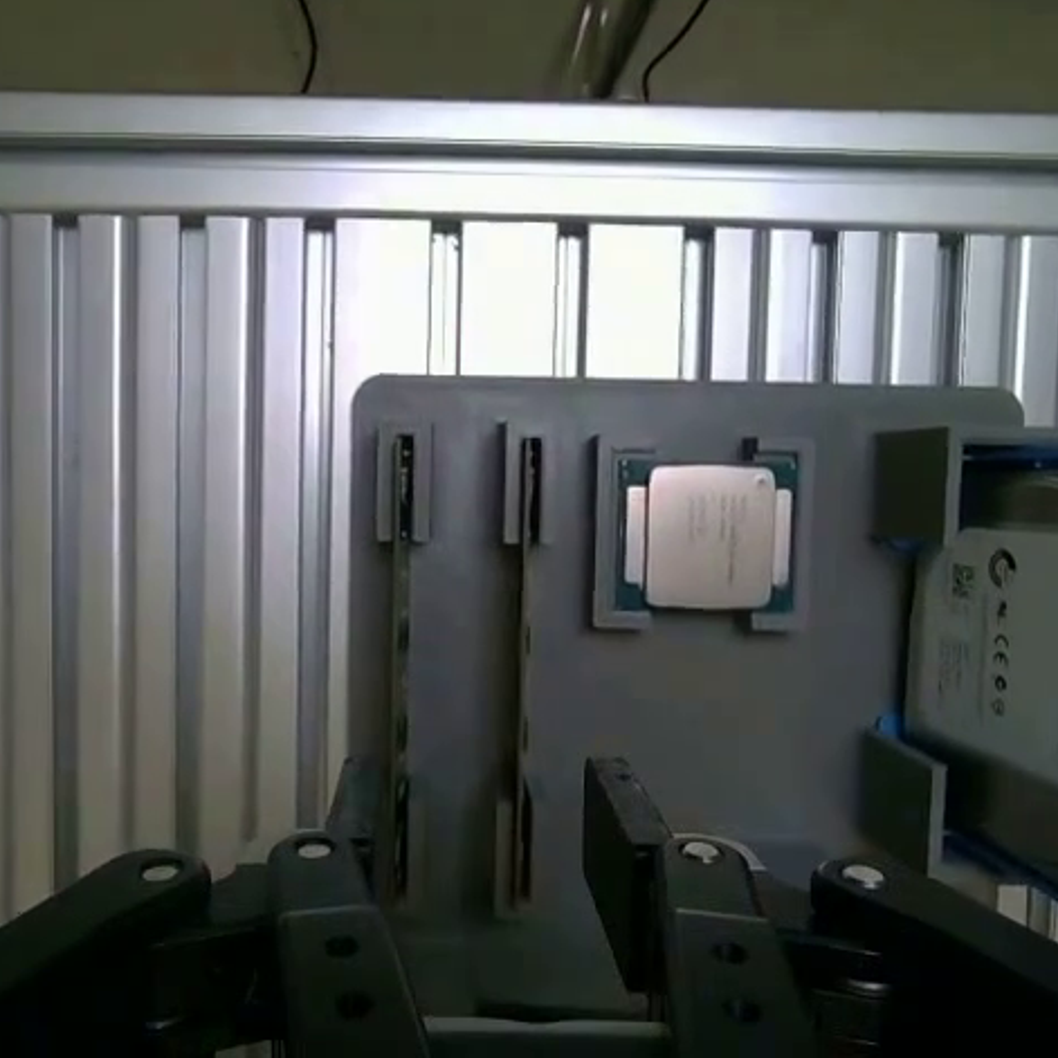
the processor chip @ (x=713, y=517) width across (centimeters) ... 4.2
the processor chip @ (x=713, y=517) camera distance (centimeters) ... 25.8
